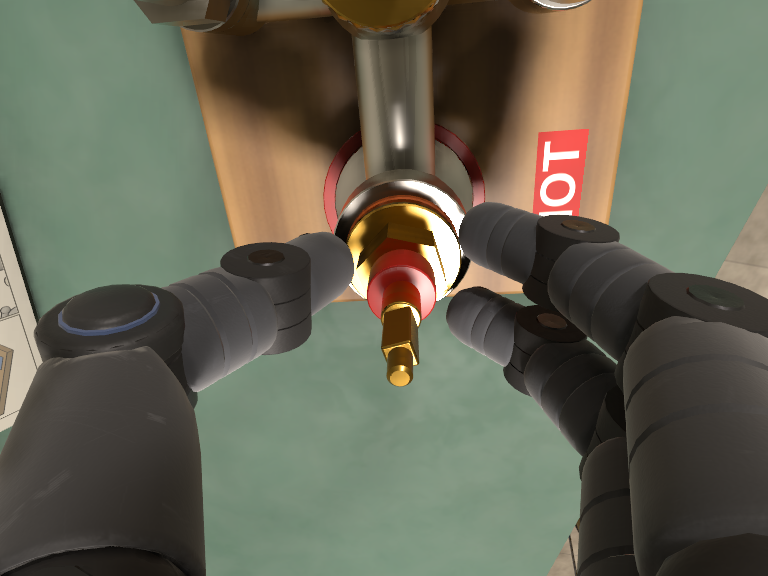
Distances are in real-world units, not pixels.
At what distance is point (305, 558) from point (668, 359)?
1.354 feet

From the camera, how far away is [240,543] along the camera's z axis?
0.393m

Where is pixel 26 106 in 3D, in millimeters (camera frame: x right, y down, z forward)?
(-183, -93, 232)

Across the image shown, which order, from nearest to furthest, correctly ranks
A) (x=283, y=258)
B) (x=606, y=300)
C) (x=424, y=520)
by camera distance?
(x=606, y=300), (x=283, y=258), (x=424, y=520)

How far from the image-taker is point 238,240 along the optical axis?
0.767ft

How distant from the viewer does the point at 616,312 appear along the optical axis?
9.7 centimetres

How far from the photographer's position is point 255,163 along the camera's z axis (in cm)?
21.5

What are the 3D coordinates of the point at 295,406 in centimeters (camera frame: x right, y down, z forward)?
(-6.2, 8.3, 31.7)

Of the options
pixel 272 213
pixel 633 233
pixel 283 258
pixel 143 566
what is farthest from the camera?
pixel 633 233

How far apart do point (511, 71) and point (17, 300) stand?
11.98 inches

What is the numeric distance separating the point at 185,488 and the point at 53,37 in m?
0.248

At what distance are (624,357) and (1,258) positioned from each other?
0.318 meters

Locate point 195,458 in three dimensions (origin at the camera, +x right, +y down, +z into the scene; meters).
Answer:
(-0.031, 0.028, 0.075)

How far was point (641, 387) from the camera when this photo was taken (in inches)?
2.89

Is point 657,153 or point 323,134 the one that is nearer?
point 323,134

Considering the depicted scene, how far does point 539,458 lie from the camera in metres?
0.330

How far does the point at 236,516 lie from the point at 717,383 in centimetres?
39.7

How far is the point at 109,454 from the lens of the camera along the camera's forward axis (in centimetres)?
6.2

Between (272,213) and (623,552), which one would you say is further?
(272,213)

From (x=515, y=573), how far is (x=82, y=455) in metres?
0.432

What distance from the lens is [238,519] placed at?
378 millimetres

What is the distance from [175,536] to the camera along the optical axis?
2.29 inches

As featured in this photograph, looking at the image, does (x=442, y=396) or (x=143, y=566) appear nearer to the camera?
(x=143, y=566)
